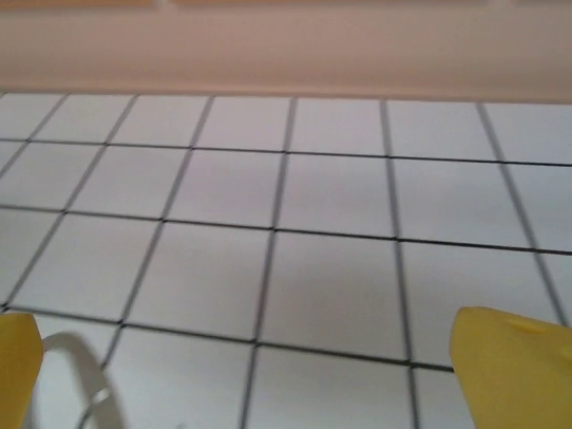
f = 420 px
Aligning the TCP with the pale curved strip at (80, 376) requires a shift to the left.
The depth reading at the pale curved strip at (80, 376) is 28.0 centimetres.
